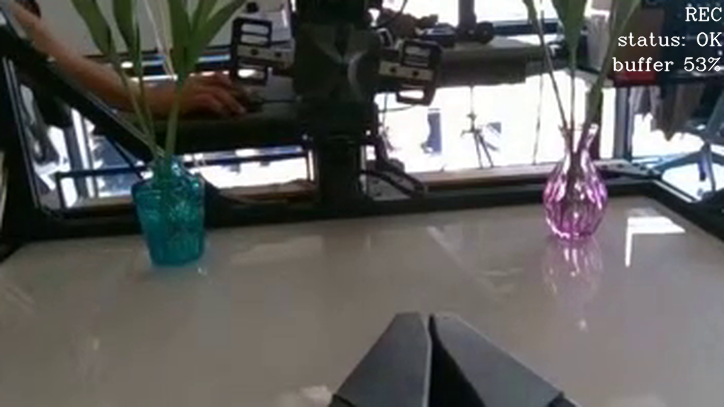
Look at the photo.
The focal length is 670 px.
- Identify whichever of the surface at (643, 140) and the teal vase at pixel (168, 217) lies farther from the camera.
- The surface at (643, 140)
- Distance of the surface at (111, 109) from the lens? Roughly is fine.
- 72 centimetres
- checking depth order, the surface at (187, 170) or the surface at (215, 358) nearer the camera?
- The surface at (215, 358)
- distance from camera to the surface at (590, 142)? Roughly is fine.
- 64 centimetres
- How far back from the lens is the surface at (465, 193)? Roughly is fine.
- 78 centimetres
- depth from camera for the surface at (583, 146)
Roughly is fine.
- 64 centimetres
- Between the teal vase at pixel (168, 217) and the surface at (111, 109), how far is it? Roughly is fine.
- 16 centimetres
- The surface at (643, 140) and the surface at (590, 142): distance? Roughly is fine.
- 304 centimetres
